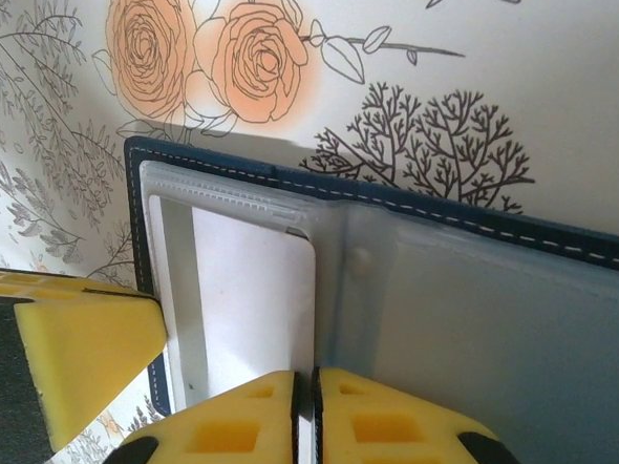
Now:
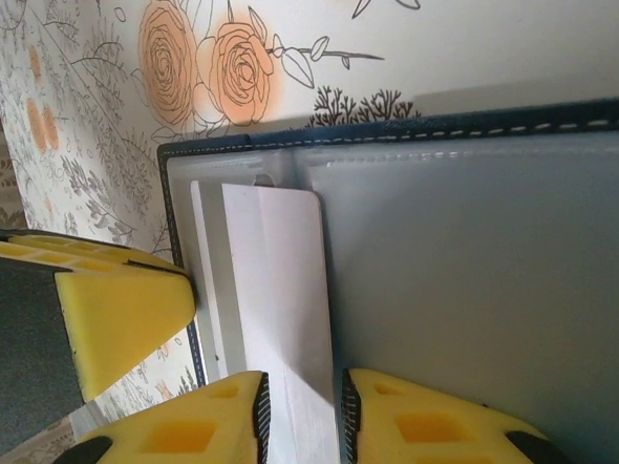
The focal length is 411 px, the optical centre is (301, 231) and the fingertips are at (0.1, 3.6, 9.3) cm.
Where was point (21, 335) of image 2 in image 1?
out of view
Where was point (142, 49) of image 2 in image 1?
[112, 27]
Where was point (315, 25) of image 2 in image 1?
[372, 12]
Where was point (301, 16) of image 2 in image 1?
[354, 0]
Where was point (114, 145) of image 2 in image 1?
[59, 139]
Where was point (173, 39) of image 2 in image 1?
[162, 17]
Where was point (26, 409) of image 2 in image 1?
out of view
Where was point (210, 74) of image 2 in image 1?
[214, 60]
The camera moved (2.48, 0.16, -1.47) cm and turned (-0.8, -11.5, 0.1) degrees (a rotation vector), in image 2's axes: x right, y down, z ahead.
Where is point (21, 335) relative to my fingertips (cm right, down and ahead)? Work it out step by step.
In image 1: out of view, so can't triangulate
Depth by eye ≈ 10.3 cm
Right of the camera = (x - centre x) * depth / focal length = (21 - 301) * 10.3 / 411 = -7.0 cm
Down from the camera = (y - centre y) * depth / focal length = (335 - 231) * 10.3 / 411 = 2.6 cm
Offset = (right, down, depth) - fingertips = (-7.0, 2.6, 10.3) - (0.1, 3.6, 9.3) = (-7.1, -1.0, 1.0) cm
Is that point where the fingertips would close? no
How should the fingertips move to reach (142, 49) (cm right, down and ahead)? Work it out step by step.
In image 1: (112, 27)
Lens distortion: small
With the camera's turn undone = (112, 27) rotated by (0.8, 11.5, -0.1) degrees = (203, 34)
Shift in x = 203 - 142 = 61 px
Pixels from centre = 203 - 301 = -98 px
Depth = (focal length * move right - pixels from centre * move ahead) / shift = (411 * 2.48 - (-98) * (-1.47)) / 61 = (1019.28 - 144.06) / 61 = 875.22 / 61 = 14.3 cm
Right of the camera = (x - centre x) * depth / focal length = (142 - 301) * 14.3 / 411 = -5.5 cm
Down from the camera = (y - centre y) * depth / focal length = (49 - 231) * 14.3 / 411 = -6.3 cm
Offset = (right, down, depth) - fingertips = (-5.5, -6.3, 14.3) - (0.1, 3.6, 9.3) = (-5.6, -9.9, 5.0) cm
Is that point where the fingertips would close? no
